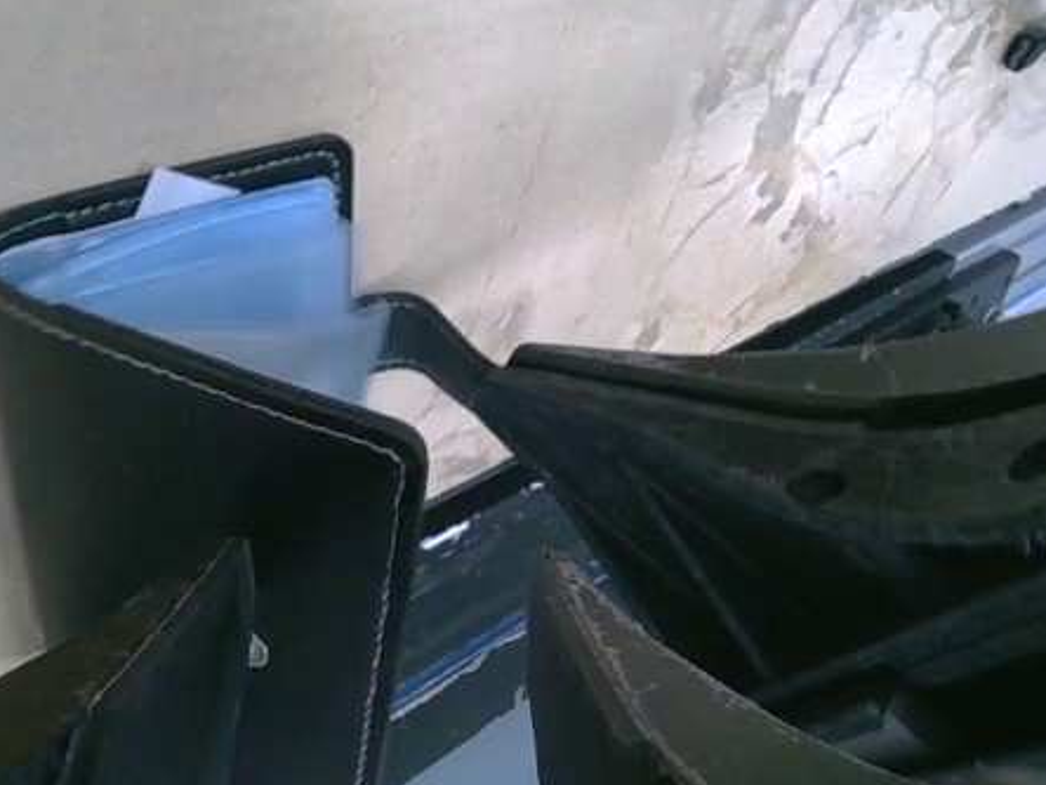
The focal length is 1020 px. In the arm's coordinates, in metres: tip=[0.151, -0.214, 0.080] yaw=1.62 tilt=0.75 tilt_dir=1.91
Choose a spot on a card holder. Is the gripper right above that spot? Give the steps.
Card holder: at (177, 453)
Spot straight below the gripper: (385, 564)
Offset right in the image ~ -0.017 m
Offset up in the image ~ 0.015 m
Image right, in the arm's axes = (cos(yaw), sin(yaw)) = (cos(1.62), sin(1.62)) = (-0.049, 0.999)
Image up, in the arm's axes = (-sin(yaw), cos(yaw)) = (-0.999, -0.049)
Move = offset right * image right + offset up * image up = -0.017 * (-0.049, 0.999) + 0.015 * (-0.999, -0.049) = (-0.014, -0.018) m
New position = tip + move = (0.151, -0.214) + (-0.014, -0.018) = (0.137, -0.232) m
Length of the move = sqrt((-0.014)**2 + (-0.018)**2) = 0.023 m
Lined up (within 0.02 m)? 0.023 >= 0.02, so no
